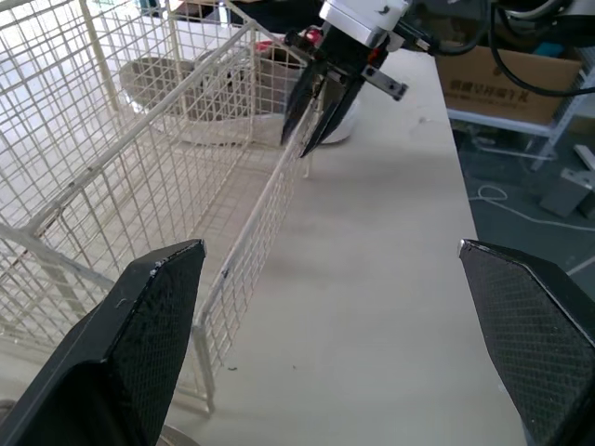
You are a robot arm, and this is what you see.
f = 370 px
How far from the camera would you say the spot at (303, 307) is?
11 in

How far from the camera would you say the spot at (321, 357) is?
10 in

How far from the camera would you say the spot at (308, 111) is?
11 in

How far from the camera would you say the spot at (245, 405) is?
9 in

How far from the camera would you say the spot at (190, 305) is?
3 in

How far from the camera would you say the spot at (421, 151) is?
17 in

